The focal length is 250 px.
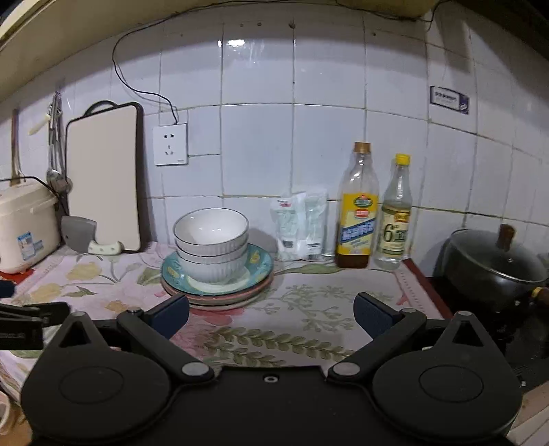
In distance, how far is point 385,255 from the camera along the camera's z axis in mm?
516

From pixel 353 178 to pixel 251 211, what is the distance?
9.27 inches

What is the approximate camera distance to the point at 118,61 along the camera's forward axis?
447mm

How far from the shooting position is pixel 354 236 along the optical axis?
1.653 feet

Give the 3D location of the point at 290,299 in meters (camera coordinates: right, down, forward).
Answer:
(0.035, 0.105, 0.432)

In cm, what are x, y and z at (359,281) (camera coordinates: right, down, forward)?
(17.7, 8.5, 48.2)

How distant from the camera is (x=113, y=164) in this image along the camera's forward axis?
52.1 centimetres

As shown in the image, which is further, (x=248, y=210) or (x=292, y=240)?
(x=248, y=210)

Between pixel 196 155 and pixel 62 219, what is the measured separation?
1.529 feet

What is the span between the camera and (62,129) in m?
0.518

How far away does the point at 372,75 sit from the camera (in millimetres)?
429

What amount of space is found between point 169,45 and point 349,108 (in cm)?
43.7

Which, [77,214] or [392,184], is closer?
[392,184]

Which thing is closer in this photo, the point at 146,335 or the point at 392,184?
the point at 146,335

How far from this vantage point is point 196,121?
0.505 metres

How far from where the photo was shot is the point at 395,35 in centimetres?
38.0

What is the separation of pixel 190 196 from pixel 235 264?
10.41 inches
